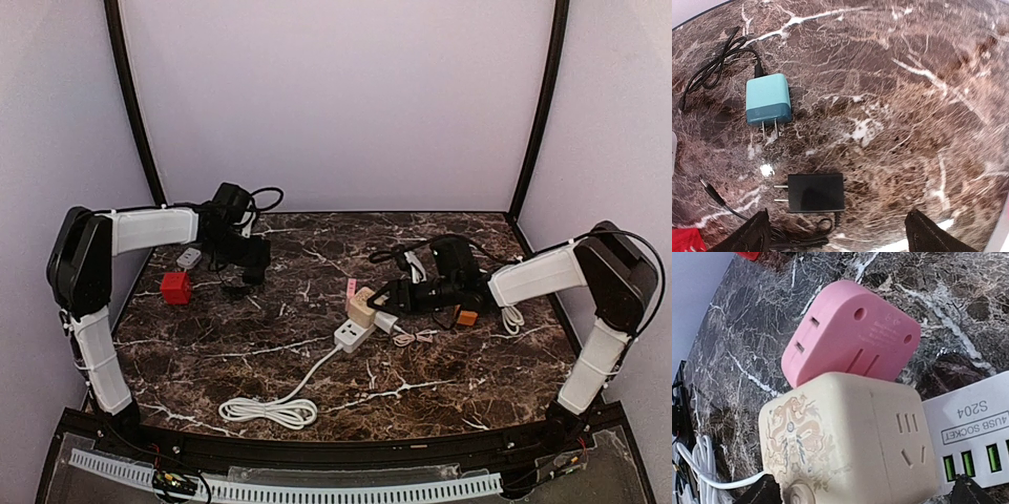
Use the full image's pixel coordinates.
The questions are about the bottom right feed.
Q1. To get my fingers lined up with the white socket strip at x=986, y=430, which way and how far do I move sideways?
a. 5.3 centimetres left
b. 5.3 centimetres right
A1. b. 5.3 centimetres right

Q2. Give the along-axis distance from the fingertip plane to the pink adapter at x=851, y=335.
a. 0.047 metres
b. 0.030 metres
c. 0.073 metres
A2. a. 0.047 metres

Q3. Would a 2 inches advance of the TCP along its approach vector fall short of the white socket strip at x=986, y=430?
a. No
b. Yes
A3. a. No

